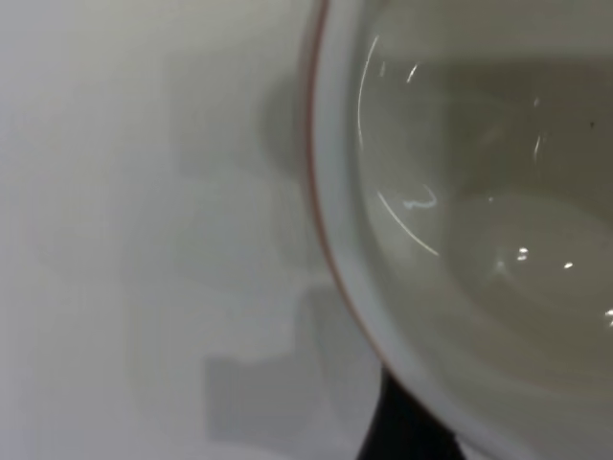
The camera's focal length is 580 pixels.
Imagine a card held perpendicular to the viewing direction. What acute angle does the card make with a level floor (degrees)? Approximately 11°
